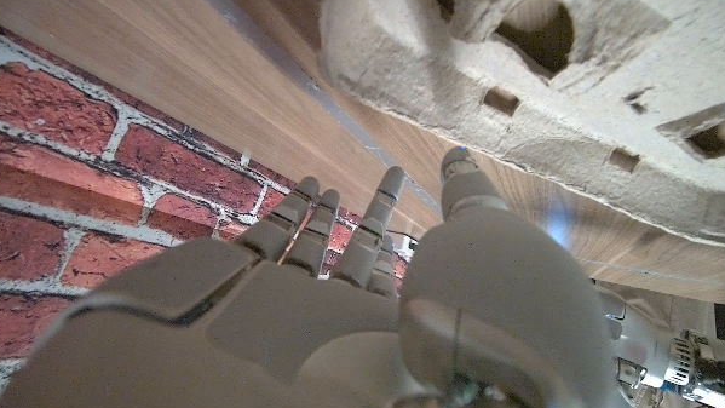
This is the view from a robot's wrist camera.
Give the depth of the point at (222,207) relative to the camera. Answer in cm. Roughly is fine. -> 44 cm or so.
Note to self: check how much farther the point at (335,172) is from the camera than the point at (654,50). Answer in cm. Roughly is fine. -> Approximately 29 cm.
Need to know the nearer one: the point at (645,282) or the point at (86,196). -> The point at (86,196) is nearer.
